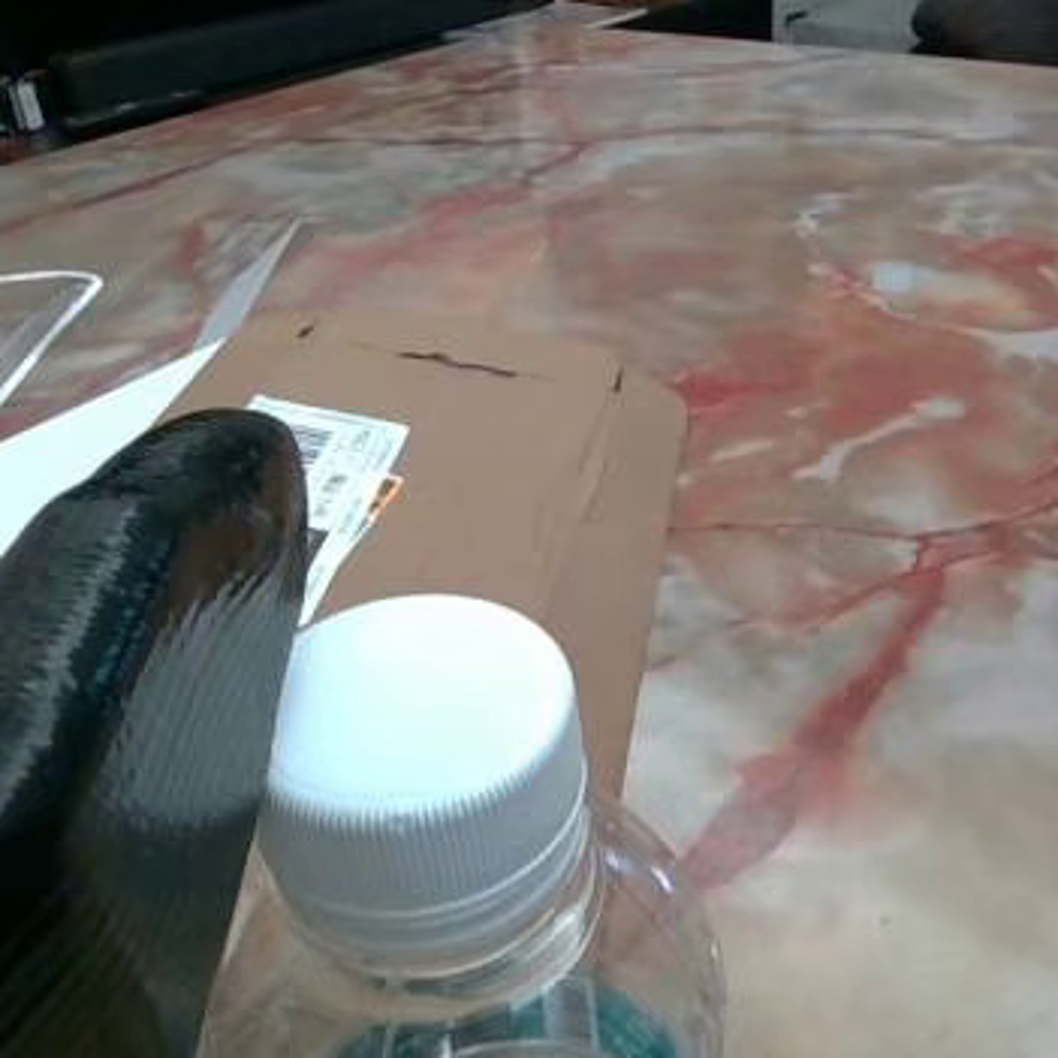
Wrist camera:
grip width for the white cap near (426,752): 2.5 centimeters
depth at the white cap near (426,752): 9.2 centimeters
